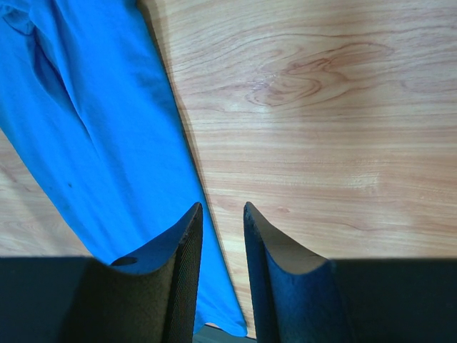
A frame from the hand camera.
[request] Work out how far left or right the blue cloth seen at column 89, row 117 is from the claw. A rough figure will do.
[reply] About 11 cm left, I think.
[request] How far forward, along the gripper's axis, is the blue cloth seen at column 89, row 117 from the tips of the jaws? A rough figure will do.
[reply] 10 cm in the pointing direction.
